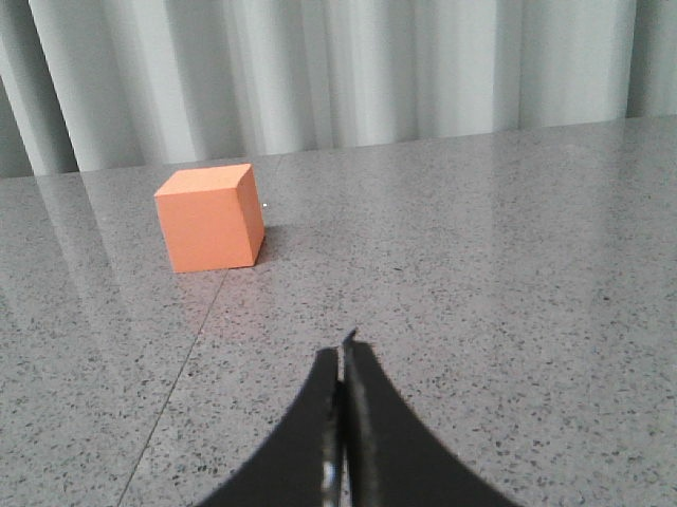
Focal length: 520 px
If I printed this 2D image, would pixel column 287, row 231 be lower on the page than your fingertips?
no
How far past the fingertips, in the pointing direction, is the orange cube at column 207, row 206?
~25.5 centimeters
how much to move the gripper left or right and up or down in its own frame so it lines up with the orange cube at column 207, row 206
left 9.5 centimeters, then down 3.5 centimeters
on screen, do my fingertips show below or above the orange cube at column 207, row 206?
below
